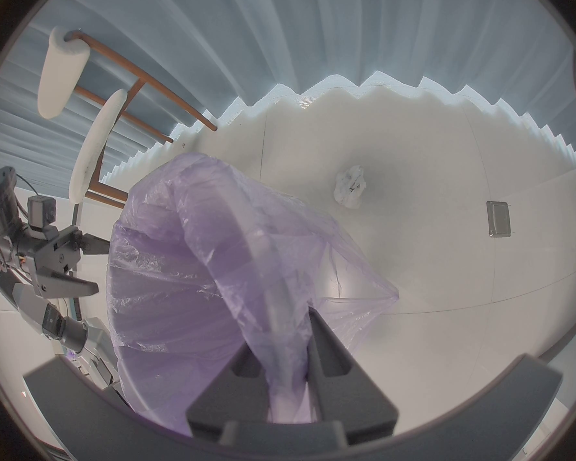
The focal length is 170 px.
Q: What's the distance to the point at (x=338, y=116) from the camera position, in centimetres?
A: 50.6
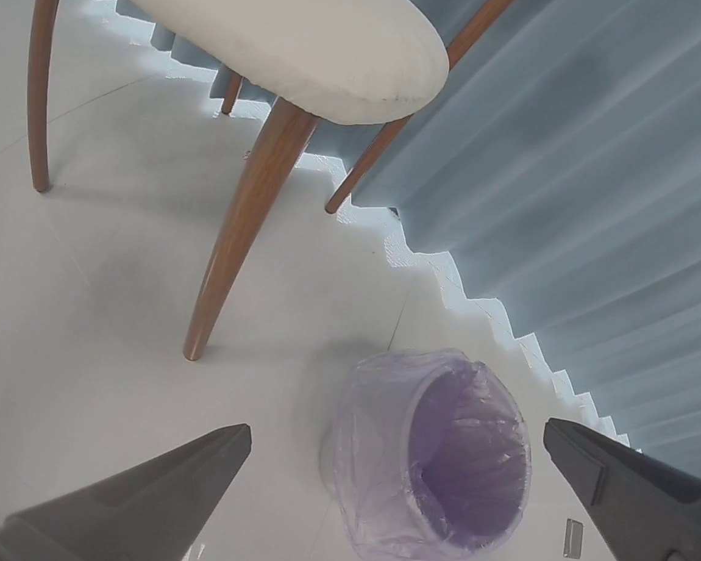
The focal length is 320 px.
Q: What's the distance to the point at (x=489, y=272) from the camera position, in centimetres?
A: 75.4
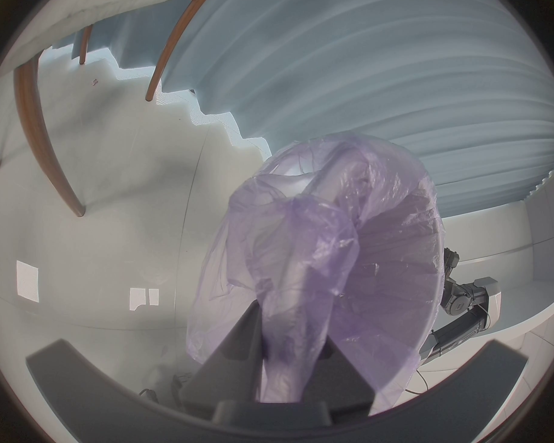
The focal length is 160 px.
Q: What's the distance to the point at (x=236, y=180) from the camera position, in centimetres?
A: 65.4
